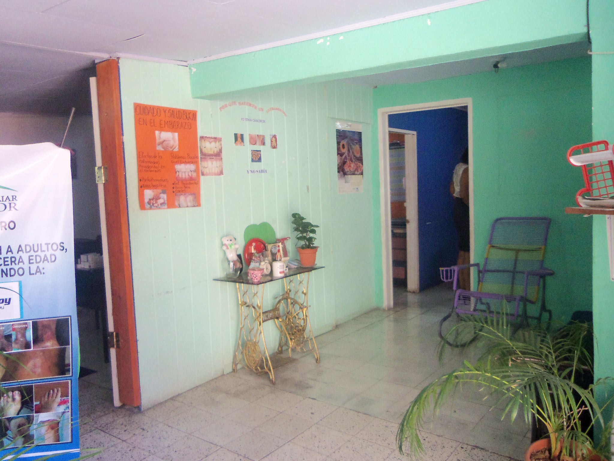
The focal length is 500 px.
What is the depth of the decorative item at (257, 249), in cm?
392.1
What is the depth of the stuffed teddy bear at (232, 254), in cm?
369.7
